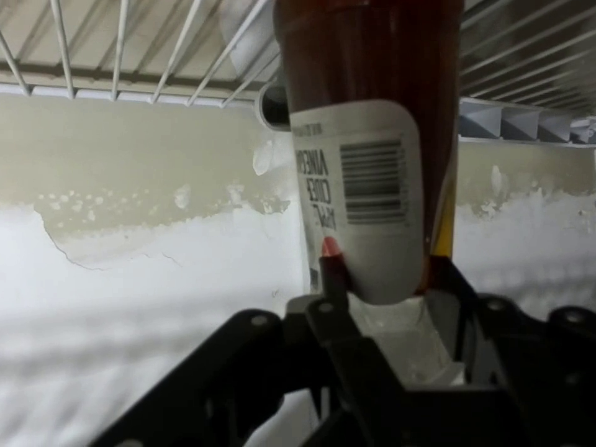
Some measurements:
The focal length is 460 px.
The camera sees point x=543, y=344 at a depth of 0.10 metres.
The range from the camera to point x=346, y=37 is 0.14 metres.
The distance of point x=508, y=208 from point x=163, y=115 is about 0.37 metres.
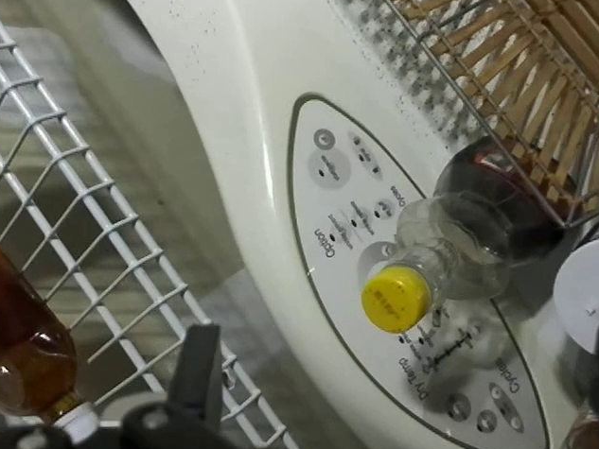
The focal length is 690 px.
The camera sees point x=438, y=28 at a depth of 0.48 metres.
The range from the camera to point x=596, y=60 is 0.50 metres.
The distance of point x=562, y=434 from point x=172, y=164 is about 0.54 metres.
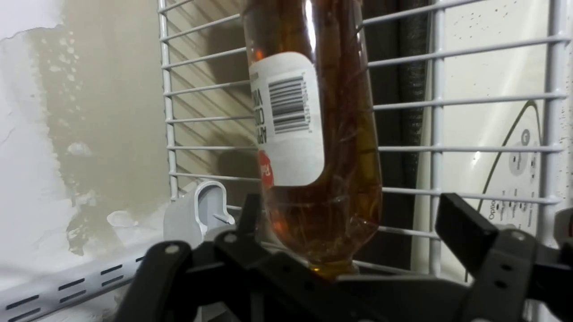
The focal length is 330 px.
The camera sees point x=327, y=282 at a depth of 0.09 metres.
The range from the camera to point x=556, y=93 is 0.15 metres.
The distance of point x=320, y=66 from point x=55, y=23 is about 0.24 metres.
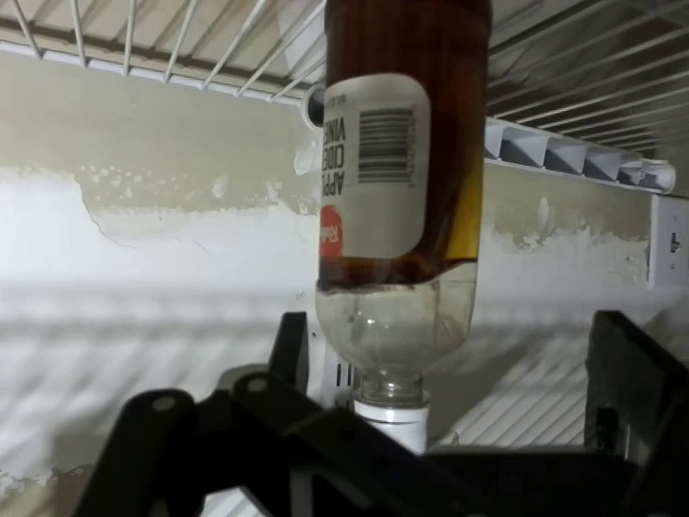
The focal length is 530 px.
The camera sees point x=110, y=54 at a depth of 0.37 metres.
The range from the camera to point x=298, y=473 is 0.10 metres.
The distance of point x=662, y=278 from point x=110, y=54 is about 0.64 metres.
